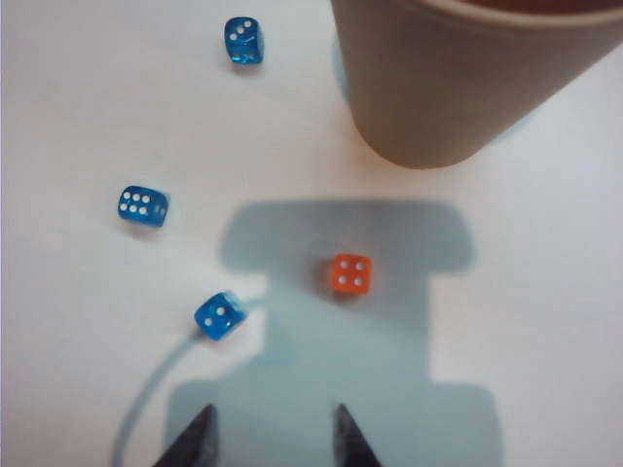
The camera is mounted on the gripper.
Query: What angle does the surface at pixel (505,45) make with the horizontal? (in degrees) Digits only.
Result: 80
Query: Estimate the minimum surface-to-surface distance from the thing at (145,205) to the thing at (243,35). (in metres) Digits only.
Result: 0.054
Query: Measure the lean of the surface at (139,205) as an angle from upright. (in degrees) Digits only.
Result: 85
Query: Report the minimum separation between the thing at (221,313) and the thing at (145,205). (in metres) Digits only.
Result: 0.031
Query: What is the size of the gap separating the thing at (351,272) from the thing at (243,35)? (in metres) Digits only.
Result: 0.076
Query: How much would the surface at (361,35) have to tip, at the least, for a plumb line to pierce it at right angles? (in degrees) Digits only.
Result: 82
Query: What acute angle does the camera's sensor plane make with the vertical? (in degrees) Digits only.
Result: 79
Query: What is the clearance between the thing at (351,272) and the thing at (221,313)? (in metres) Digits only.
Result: 0.028
